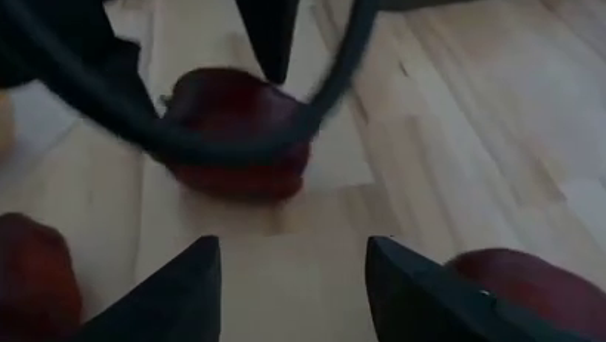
- deeper of the spot at pixel (315,21) and the spot at pixel (333,138): spot at pixel (315,21)
- the spot at pixel (460,327) vs the spot at pixel (147,73) nearer camera: spot at pixel (460,327)
- greater camera distance (the spot at pixel (53,24), the spot at pixel (64,205)): spot at pixel (64,205)
